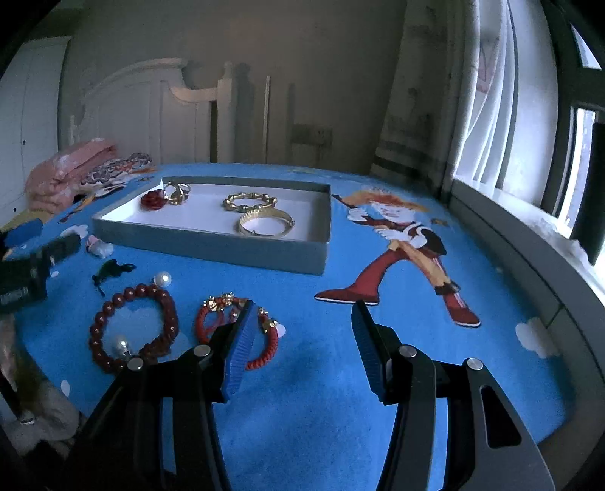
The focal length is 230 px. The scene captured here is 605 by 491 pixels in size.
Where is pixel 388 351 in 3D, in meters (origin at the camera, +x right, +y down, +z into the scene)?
(0.031, 0.038, 0.077)

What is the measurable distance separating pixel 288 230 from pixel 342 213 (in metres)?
0.106

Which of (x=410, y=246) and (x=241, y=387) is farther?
(x=410, y=246)

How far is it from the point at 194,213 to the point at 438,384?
12.47 inches

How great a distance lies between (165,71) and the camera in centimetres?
76.3

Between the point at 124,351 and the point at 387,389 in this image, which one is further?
the point at 124,351

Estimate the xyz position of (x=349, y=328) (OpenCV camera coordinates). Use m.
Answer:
(0.031, 0.055, 0.156)

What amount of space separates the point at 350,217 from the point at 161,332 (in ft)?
0.879

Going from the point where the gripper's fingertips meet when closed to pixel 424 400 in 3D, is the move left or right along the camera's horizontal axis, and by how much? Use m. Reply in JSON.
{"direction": "right", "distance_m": 0.033}

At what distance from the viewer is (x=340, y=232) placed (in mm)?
278

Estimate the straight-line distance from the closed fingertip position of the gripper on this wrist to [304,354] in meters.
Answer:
0.030

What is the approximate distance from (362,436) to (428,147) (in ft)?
2.409

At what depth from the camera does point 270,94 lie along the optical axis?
852 millimetres

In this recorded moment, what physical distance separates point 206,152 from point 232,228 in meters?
0.936

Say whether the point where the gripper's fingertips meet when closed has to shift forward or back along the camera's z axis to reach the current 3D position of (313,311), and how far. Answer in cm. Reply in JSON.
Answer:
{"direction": "forward", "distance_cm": 3.9}

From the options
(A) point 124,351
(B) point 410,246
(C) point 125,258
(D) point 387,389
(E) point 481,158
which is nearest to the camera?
(D) point 387,389

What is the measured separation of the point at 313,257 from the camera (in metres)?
0.192

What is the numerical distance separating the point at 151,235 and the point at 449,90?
60.7 cm

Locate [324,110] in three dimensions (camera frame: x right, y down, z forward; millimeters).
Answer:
(84, -596, 870)

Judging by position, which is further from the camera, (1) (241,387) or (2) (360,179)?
(2) (360,179)

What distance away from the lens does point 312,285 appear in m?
0.193

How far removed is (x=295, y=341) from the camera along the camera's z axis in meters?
0.144

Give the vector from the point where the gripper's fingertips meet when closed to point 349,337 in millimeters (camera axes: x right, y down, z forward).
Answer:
(29, 23, 20)

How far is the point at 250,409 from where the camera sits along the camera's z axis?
0.100 m

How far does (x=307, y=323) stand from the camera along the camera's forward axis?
158 mm

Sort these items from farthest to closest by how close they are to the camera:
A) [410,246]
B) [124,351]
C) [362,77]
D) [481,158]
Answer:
[362,77], [481,158], [410,246], [124,351]

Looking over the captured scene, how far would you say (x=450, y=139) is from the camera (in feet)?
1.312
